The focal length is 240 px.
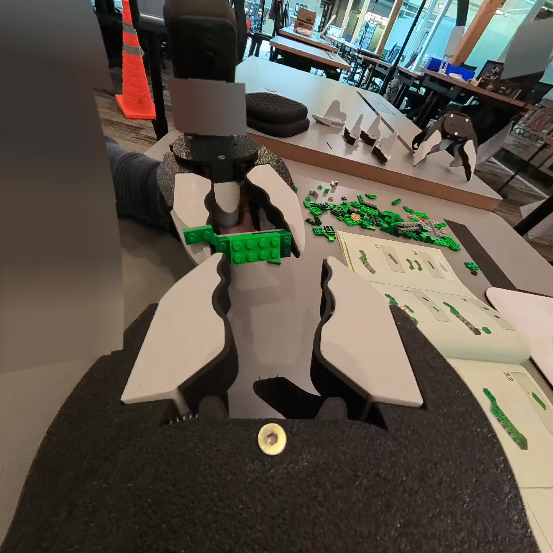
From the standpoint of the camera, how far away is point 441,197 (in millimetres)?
550

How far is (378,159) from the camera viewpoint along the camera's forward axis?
54.4 cm

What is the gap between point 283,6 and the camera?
9.532 ft

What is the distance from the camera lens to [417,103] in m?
3.765

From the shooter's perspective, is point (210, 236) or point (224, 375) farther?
point (210, 236)

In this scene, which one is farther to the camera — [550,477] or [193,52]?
[550,477]

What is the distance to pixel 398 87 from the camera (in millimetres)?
4119

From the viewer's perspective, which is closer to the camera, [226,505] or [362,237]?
[226,505]

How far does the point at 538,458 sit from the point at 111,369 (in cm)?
31.9

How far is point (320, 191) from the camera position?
441 mm

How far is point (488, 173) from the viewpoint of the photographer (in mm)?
3526

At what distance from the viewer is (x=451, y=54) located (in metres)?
2.528

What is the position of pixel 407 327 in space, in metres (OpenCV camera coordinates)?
(0.045, 0.017, 0.082)

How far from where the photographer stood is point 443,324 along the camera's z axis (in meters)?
0.247

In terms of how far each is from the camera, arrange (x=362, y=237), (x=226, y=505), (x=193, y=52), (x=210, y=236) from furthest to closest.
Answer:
(x=362, y=237), (x=193, y=52), (x=210, y=236), (x=226, y=505)

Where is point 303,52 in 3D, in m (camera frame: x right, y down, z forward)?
(0.233, -1.948, 2.060)

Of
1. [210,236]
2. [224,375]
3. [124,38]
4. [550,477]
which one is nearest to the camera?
[224,375]

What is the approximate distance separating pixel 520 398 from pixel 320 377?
287mm

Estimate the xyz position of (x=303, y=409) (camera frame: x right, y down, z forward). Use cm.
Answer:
(2.1, 10.3, 18.5)

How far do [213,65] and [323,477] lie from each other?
229 millimetres

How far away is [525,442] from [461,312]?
122 millimetres

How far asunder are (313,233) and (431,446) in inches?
12.22

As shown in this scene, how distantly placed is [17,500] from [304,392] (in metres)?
0.175
